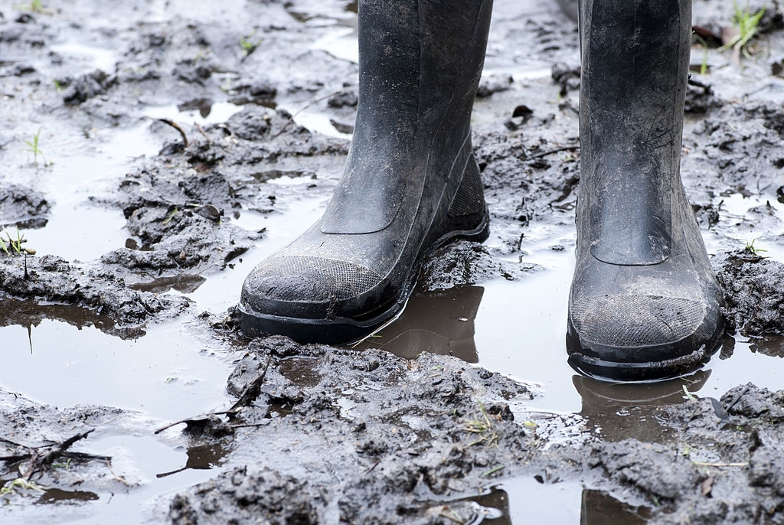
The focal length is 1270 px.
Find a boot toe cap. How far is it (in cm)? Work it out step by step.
Pixel: (642, 335)
Edges: (566, 338), (722, 332)
Apparent size = √((722 - 566)² + (338 - 332)²) = 156 px
Physical size ≈ 11.2 cm
Depth = focal length · physical size / apparent size = 1270 · 11.2 / 156 = 91.2 cm
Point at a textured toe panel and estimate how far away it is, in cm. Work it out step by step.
Pixel: (309, 279)
Edges: (250, 279), (380, 279)
Apparent size = 380 - 250 = 130 px
Physical size ≈ 9.9 cm
Depth = focal length · physical size / apparent size = 1270 · 9.9 / 130 = 96.7 cm
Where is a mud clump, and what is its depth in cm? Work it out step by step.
Pixel: (467, 267)
Edges: (422, 269), (534, 265)
Apparent size = √((534 - 422)² + (269 - 265)²) = 112 px
Physical size ≈ 9.5 cm
Depth = focal length · physical size / apparent size = 1270 · 9.5 / 112 = 107.7 cm
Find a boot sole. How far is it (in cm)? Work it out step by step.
Pixel: (350, 324)
Edges: (246, 334), (488, 233)
Apparent size = √((488 - 246)² + (334 - 233)²) = 262 px
Physical size ≈ 20.1 cm
Depth = focal length · physical size / apparent size = 1270 · 20.1 / 262 = 97.4 cm
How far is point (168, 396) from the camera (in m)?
0.910
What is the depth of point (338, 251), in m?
0.990
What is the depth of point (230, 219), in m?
1.177
